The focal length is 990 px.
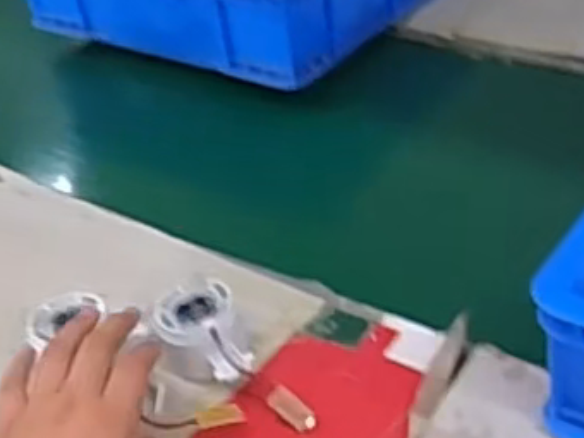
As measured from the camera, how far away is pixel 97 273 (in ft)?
2.760

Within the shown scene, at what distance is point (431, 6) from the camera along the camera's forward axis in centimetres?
117.9

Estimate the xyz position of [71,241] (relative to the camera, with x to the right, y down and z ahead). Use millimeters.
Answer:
(-191, 19, 882)

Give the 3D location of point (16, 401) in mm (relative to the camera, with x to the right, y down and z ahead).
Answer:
(-169, 112, 628)

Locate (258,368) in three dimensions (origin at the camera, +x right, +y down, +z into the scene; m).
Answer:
(-0.023, 0.106, 0.712)

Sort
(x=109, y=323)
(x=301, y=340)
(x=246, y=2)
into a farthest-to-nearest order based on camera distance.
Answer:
(x=246, y=2) > (x=301, y=340) > (x=109, y=323)

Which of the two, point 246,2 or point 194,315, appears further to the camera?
point 246,2

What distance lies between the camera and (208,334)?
69.1cm

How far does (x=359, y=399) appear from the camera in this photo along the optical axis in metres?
0.677

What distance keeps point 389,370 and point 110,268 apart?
0.274 metres

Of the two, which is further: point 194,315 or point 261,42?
point 261,42

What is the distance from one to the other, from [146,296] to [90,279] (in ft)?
0.190

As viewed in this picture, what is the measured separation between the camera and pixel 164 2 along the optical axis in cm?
108.5

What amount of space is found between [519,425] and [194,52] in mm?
604

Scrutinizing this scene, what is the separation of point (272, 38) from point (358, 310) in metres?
0.352

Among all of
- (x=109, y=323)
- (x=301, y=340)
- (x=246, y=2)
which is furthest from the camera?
(x=246, y=2)

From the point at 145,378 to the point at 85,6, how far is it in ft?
2.137

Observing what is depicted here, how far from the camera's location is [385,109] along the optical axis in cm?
120.3

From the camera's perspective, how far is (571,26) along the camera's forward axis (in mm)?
1141

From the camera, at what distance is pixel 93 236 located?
88.6 centimetres

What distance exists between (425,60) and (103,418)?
0.687 meters

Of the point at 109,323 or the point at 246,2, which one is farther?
the point at 246,2

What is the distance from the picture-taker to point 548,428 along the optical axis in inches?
24.80
